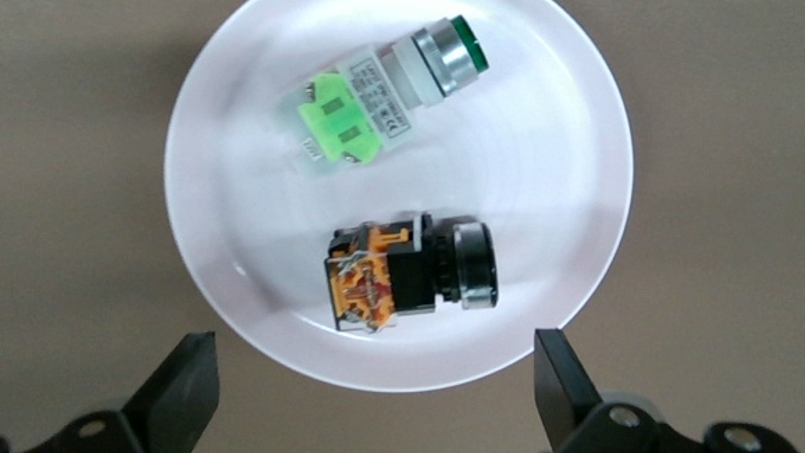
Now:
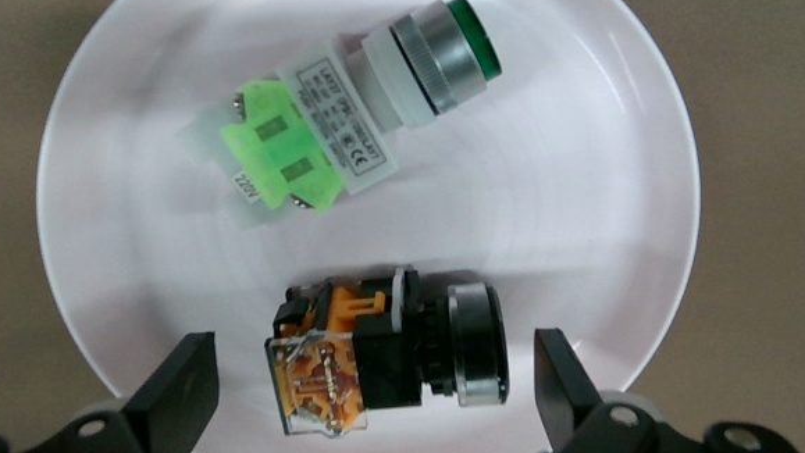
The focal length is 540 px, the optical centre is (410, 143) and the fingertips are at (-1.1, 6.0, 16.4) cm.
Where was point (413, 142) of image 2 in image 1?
[427, 118]
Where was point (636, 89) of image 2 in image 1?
[587, 82]
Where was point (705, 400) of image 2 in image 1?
[642, 311]
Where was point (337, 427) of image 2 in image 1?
[374, 325]
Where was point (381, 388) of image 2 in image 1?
[407, 293]
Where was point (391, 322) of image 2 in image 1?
[414, 245]
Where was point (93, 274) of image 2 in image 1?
[199, 220]
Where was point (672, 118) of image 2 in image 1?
[611, 102]
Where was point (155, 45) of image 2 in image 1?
[246, 51]
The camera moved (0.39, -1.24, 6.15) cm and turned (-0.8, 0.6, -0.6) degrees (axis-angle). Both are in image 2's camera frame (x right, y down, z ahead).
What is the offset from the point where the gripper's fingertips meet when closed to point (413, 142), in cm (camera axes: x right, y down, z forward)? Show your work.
In image 1: (427, 118)
Lens distortion: small
Corrected for the turn = (427, 118) rotated by (0.8, -0.6, 0.6) degrees = (422, 111)
Shift in y = 111 - 142 = -31 px
Pixels from centre = 111 - 143 = -32 px
Depth = (focal length * move down - pixels from centre * move ahead) / shift = (540 * (-1.24) - (-32) * 6.15) / (-31) = (-669.6 - (-196.8)) / (-31) = -472.8 / (-31) = 15.3 cm
Right of the camera = (x - centre x) * depth / focal length = (413 - 410) * 15.3 / 540 = 0.1 cm
Down from the camera = (y - centre y) * depth / focal length = (142 - 143) * 15.3 / 540 = 0.0 cm
From the fingertips = (right, down, depth) - fingertips = (0.1, 0.0, 15.3) - (-1.1, 6.0, 16.4) = (1.2, -6.0, -1.1) cm
Between the fingers? no
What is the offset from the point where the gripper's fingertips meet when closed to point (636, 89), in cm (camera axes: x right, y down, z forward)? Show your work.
In image 1: (587, 82)
Lens distortion: small
Corrected for the turn = (587, 82) rotated by (0.8, -0.6, 0.6) degrees = (582, 76)
Shift in x = 582 - 636 = -54 px
Pixels from centre = 582 - 410 = 172 px
Depth = (focal length * move right - pixels from centre * move ahead) / shift = (540 * 0.39 - 172 * 6.15) / (-54) = (210.6 - 1057.8) / (-54) = -847.2 / (-54) = 15.7 cm
Right of the camera = (x - centre x) * depth / focal length = (636 - 410) * 15.7 / 540 = 6.6 cm
Down from the camera = (y - centre y) * depth / focal length = (89 - 143) * 15.7 / 540 = -1.6 cm
From the fingertips = (right, down, depth) - fingertips = (6.6, -1.6, 15.7) - (-1.1, 6.0, 16.4) = (7.7, -7.6, -0.7) cm
Between the fingers? no
